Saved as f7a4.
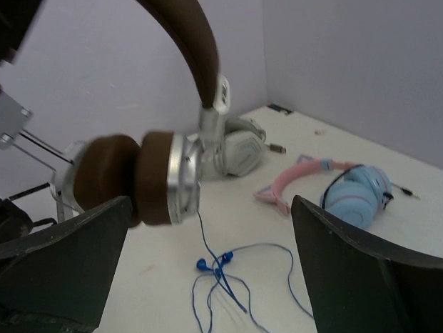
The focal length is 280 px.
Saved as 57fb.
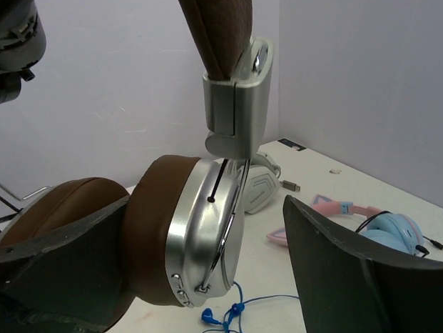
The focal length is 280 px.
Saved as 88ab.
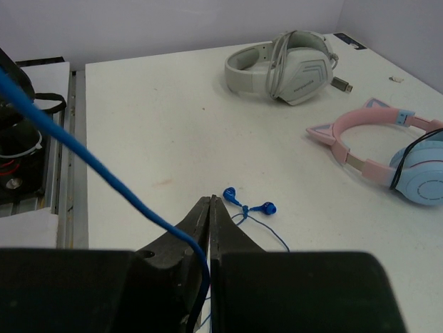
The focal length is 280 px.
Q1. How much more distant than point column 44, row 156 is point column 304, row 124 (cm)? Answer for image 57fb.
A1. 20.4 centimeters

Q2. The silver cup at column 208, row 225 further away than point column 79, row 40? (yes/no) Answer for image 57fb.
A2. no

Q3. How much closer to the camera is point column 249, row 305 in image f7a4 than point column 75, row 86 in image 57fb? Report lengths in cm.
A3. 24.8 centimeters

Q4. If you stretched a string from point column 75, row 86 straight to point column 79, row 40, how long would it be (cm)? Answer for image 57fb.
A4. 9.9 centimeters

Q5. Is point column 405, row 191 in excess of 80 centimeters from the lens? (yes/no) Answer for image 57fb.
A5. no

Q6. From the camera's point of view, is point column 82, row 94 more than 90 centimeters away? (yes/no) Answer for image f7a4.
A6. no

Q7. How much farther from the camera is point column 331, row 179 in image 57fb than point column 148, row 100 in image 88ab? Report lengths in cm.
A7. 16.1 centimeters

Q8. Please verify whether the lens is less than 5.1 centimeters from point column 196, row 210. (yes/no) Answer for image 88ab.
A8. no

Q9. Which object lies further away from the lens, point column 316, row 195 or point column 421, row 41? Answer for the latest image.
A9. point column 421, row 41

